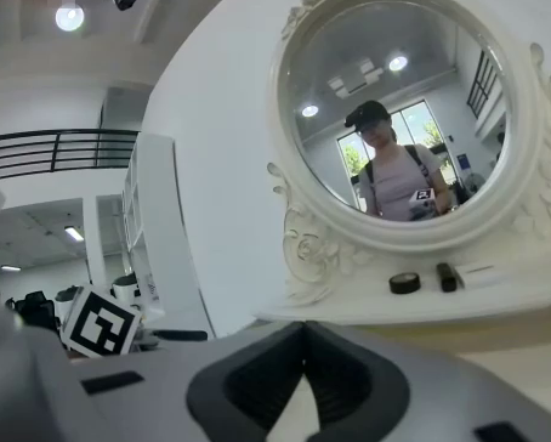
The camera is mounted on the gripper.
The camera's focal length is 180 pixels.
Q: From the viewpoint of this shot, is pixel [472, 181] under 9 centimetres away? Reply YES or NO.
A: NO
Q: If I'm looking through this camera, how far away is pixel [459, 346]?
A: About 14.6 centimetres from the camera.
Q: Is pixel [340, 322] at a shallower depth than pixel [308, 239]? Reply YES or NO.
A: YES
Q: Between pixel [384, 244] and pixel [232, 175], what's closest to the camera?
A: Going with pixel [384, 244].
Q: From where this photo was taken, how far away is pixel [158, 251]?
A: Somewhere near 99.4 centimetres.
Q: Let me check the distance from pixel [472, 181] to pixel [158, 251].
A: 129.3 centimetres
